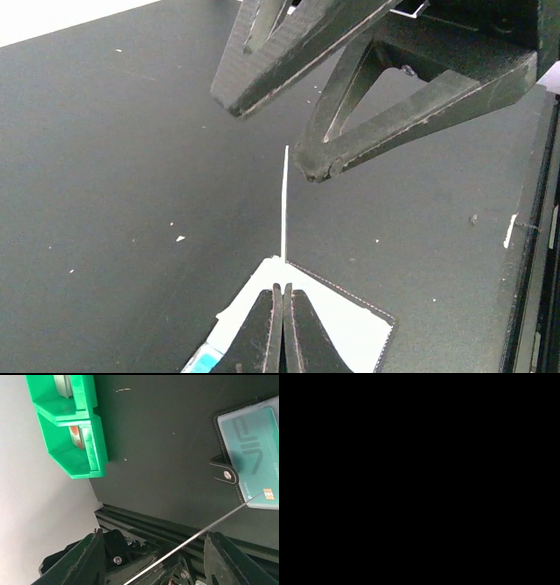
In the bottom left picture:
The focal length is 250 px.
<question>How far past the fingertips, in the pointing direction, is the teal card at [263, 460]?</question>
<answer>0.123m.</answer>
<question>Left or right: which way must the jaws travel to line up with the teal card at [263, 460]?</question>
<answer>Right.</answer>
